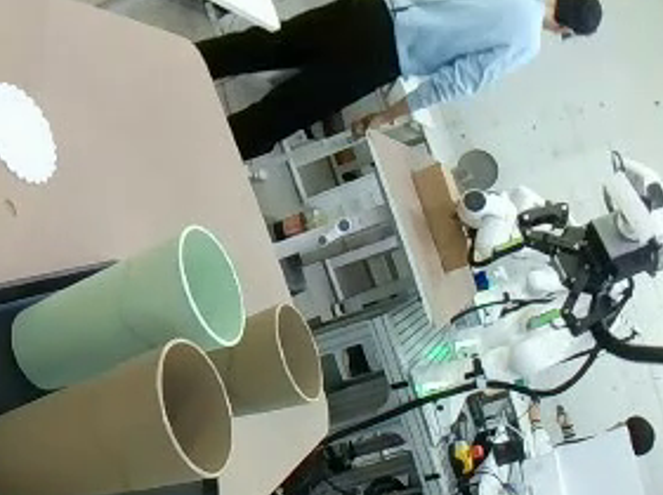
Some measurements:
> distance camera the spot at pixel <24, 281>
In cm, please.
Around 62.1 cm
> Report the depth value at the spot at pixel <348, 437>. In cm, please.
Around 296.9 cm
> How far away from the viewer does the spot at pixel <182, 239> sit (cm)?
Around 56.2 cm
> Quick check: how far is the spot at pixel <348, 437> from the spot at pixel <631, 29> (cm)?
Around 365.2 cm
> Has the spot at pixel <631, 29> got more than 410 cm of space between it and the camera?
Yep
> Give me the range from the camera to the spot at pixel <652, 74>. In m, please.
Around 5.236 m
